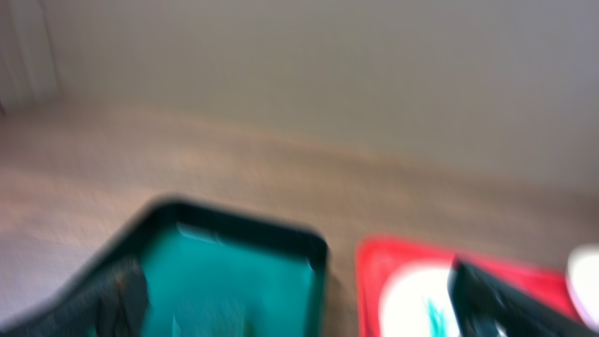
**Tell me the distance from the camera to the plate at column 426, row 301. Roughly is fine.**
Approximately 302 millimetres

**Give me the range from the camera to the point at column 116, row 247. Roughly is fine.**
Approximately 261 millimetres

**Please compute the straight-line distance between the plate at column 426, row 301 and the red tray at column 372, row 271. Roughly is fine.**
Approximately 60 millimetres

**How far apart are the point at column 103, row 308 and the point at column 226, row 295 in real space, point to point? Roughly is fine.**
Approximately 217 millimetres

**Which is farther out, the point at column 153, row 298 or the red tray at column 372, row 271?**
The red tray at column 372, row 271

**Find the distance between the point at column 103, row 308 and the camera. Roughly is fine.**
Approximately 76 millimetres

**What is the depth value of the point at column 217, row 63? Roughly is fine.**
Approximately 566 millimetres

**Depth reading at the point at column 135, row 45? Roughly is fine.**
Approximately 563 millimetres

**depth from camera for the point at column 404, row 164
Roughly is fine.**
Approximately 594 millimetres

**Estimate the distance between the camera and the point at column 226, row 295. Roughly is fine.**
Approximately 277 millimetres

